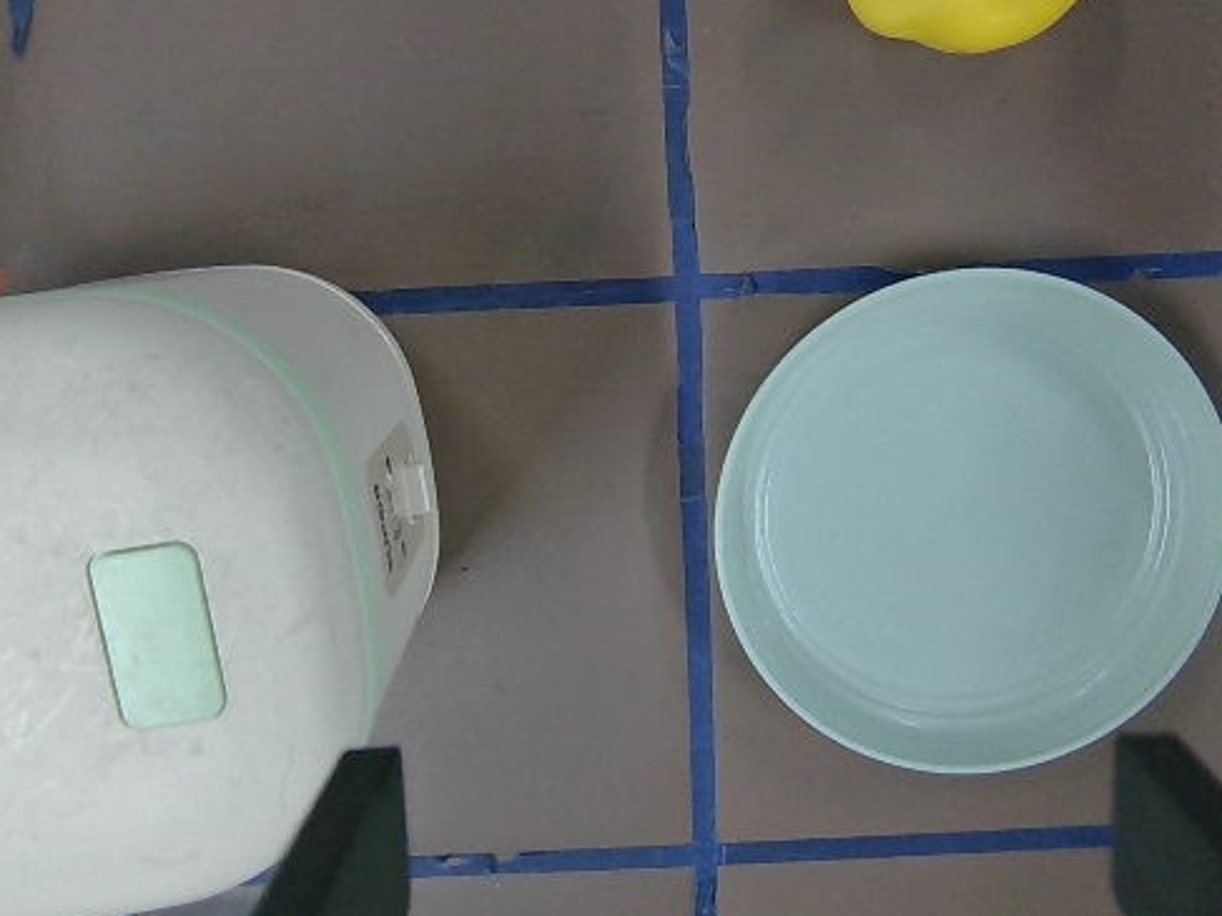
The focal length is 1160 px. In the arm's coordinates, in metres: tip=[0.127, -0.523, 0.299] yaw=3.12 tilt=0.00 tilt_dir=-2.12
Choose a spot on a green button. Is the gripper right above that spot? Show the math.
Green button: at (149, 593)
Where the gripper would land: (697, 420)
Gap right in the picture ≈ -0.137 m
Gap up in the picture ≈ -0.010 m
Picture right, in the arm's axes = (cos(yaw), sin(yaw)) = (cos(3.12), sin(3.12)) = (-1.000, 0.022)
Picture up, in the arm's axes = (-sin(yaw), cos(yaw)) = (-0.022, -1.000)
Move = gap right × picture right + gap up × picture up = -0.137 × (-1.000, 0.022) + (-0.010) × (-0.022, -1.000) = (0.137, 0.007) m
New position = tip + move = (0.127, -0.523) + (0.137, 0.007) = (0.264, -0.516) m
Length of the move = √(0.137² + 0.007²) = 0.137 m
Lined up (within 0.02 m)? 0.137 ≥ 0.02, so no
